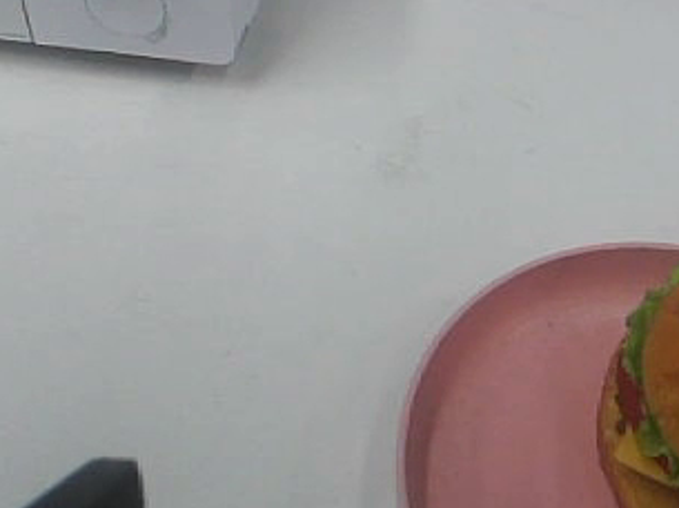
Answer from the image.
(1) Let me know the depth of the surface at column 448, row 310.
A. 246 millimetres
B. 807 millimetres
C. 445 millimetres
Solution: C.
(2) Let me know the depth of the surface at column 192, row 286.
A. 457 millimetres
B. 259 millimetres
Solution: A.
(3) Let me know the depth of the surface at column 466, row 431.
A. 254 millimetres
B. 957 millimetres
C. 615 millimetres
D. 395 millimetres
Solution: D.
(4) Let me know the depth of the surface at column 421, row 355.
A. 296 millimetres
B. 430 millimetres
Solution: B.
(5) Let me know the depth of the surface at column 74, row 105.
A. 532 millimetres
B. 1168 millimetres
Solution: A.
